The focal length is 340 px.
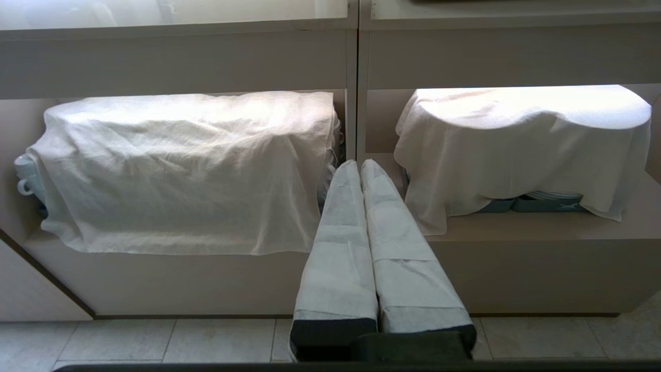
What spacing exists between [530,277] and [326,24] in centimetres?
86.7

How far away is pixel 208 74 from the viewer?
52.6 cm

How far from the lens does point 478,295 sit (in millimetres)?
1001

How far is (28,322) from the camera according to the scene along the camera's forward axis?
45.03 inches

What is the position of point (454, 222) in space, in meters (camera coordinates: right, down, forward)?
(0.313, 0.082, 0.852)

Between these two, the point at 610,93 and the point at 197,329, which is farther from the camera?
the point at 197,329

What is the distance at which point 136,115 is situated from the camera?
2.835ft

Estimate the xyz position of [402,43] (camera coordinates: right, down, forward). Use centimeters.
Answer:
(10.4, -21.4, 48.7)

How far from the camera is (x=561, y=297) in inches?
39.60

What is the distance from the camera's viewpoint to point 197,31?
1.562ft

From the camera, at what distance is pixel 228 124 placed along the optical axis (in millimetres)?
828

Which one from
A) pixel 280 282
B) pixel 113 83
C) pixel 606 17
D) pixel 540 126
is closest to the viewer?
pixel 606 17

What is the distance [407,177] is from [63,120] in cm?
91.1

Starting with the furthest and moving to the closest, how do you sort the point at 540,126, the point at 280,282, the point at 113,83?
the point at 280,282
the point at 540,126
the point at 113,83

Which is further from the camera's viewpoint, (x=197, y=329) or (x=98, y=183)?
(x=197, y=329)

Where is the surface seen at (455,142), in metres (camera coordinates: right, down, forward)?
(0.276, -0.106, 0.742)

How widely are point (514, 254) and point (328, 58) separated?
2.257ft

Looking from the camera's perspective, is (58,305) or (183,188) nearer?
(183,188)

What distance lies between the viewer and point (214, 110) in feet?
2.81

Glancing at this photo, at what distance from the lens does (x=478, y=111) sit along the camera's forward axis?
2.478 ft

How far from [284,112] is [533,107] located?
57.2 centimetres

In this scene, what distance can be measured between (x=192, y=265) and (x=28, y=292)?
54.1cm

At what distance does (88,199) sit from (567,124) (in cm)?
113.5
